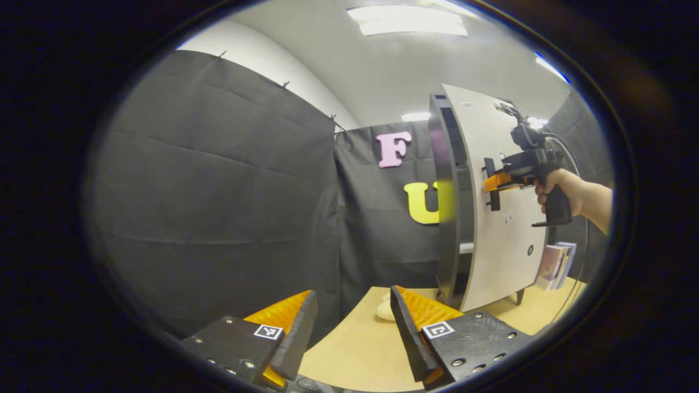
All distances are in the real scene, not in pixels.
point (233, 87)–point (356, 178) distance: 108 cm
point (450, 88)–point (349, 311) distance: 160 cm
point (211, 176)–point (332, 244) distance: 87 cm
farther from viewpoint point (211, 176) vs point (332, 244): point (332, 244)
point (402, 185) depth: 119 cm
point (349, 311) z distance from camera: 107 cm
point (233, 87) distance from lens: 55 cm
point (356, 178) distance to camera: 129 cm
